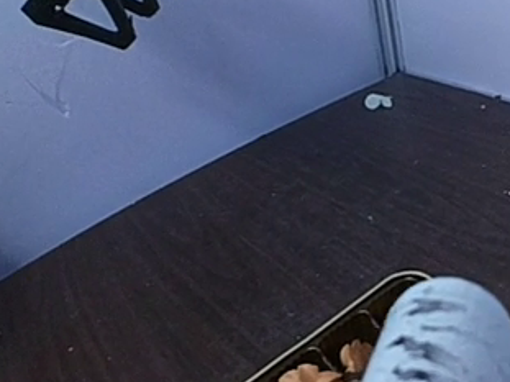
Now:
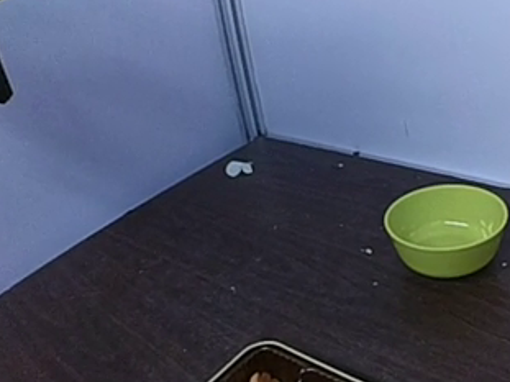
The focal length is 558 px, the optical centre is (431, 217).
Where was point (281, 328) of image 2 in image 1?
[420, 261]
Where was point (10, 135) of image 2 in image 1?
[147, 54]
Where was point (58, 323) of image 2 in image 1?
[184, 239]
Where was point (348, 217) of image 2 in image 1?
[491, 158]
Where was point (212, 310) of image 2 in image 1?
[348, 238]
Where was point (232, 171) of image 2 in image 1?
[370, 103]
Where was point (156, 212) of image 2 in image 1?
[291, 138]
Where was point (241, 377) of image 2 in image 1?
[382, 305]
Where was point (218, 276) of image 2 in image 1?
[356, 204]
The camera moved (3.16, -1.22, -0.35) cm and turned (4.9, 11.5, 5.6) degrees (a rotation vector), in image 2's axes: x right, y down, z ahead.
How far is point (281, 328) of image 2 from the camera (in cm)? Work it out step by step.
Match in image 1: (420, 261)
Lens distortion: too large to triangulate
Depth ≈ 46.9 cm
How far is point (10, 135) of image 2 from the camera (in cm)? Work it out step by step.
Match in image 1: (147, 54)
Lens distortion: too large to triangulate
Depth ≈ 55.8 cm
